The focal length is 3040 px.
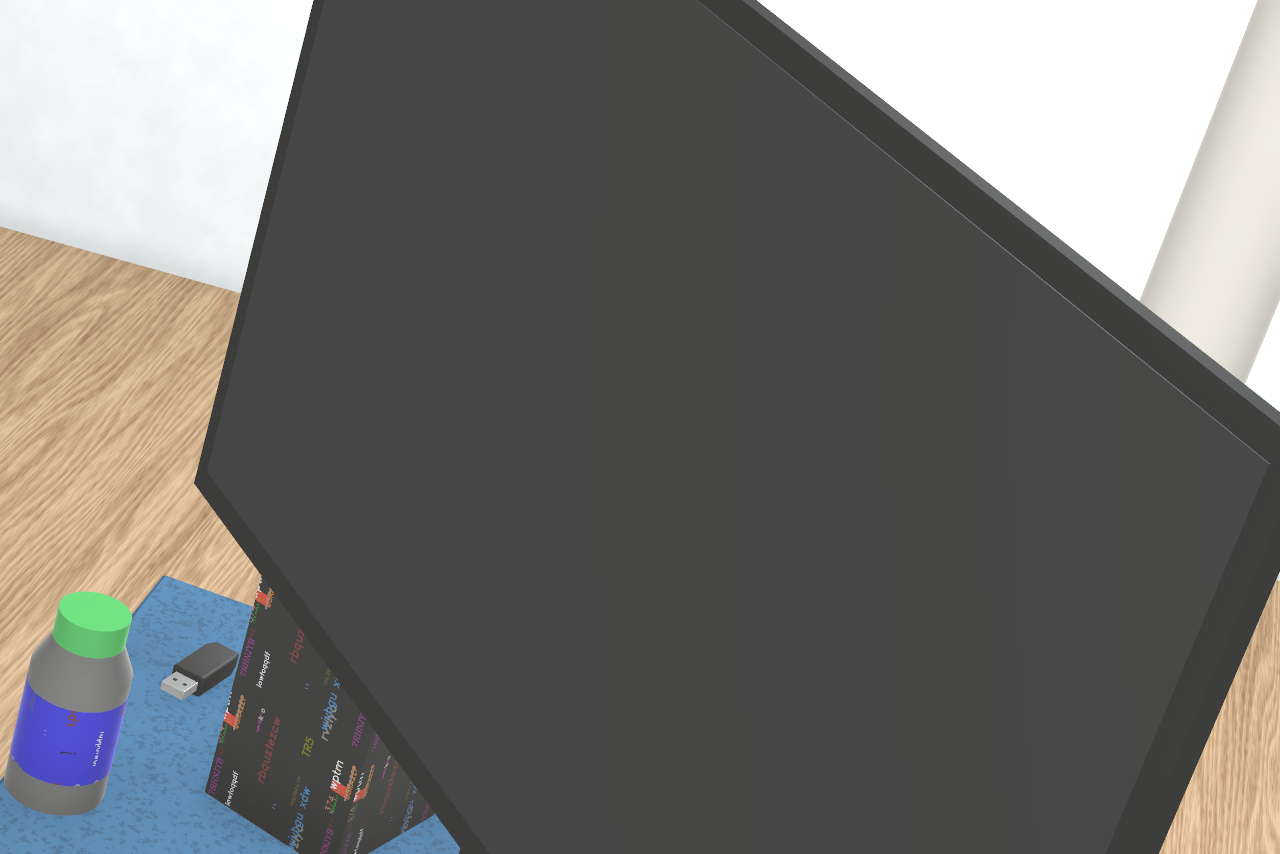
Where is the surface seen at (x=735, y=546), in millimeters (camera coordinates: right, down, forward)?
(29, 36, 919)

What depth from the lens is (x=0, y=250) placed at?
376.1 centimetres

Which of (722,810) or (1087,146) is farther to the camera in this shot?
(1087,146)

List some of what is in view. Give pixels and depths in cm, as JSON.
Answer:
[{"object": "plug", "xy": [200, 671], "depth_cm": 136.5}]

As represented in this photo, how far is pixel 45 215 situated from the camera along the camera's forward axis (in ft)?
12.507

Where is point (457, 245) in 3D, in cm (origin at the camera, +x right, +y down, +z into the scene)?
(-6.4, -6.3, 105.7)

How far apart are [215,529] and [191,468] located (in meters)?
0.131

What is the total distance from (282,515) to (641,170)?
10.85 inches

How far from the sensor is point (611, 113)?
0.975 metres

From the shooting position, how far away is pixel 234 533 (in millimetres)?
1205

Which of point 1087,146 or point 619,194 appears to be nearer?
point 619,194

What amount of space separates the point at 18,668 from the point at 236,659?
162.4 centimetres

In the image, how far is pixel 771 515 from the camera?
90.4 centimetres

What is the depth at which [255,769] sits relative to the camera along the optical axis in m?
1.281

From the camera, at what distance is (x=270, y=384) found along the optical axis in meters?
1.177

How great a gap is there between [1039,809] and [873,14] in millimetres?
2917

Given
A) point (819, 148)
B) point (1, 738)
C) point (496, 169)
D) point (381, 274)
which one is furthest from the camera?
point (1, 738)

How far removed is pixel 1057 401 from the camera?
797mm
